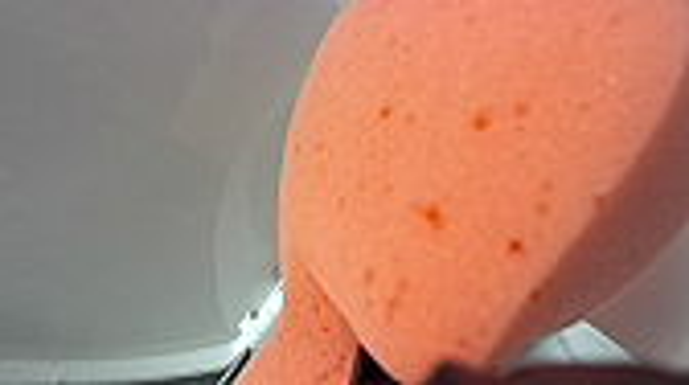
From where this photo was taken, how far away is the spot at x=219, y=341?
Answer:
about 34.0 cm
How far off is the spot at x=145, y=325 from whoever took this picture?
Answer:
about 31.2 cm
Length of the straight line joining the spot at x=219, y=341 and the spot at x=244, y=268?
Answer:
about 8.1 cm
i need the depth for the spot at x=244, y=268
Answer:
about 32.3 cm
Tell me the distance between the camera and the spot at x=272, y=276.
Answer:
about 33.2 cm
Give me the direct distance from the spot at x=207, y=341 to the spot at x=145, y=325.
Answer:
about 5.7 cm
